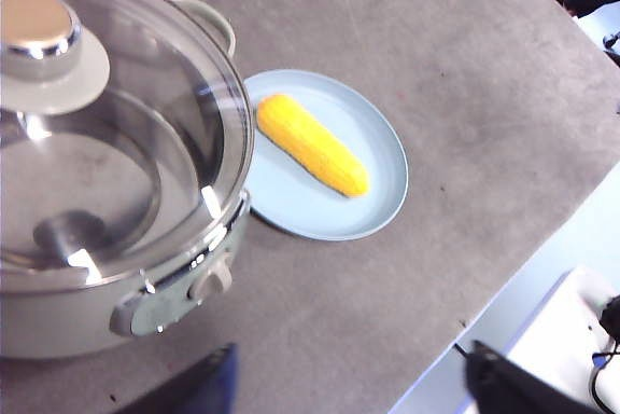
Which vertical way does the arm shift, in its camera's picture, to aim straight at the corn?

Up

Given the gripper's current pointing direction, how far ahead of the fingertips is the corn? [cm] No need to be exact.

About 37 centimeters

Distance, please: fingertips to the lid. [cm] No need to be exact.

About 30 centimeters

By how much, and which way, is the corn off to the side of the gripper? [cm] No need to be exact.

6 centimeters to the left

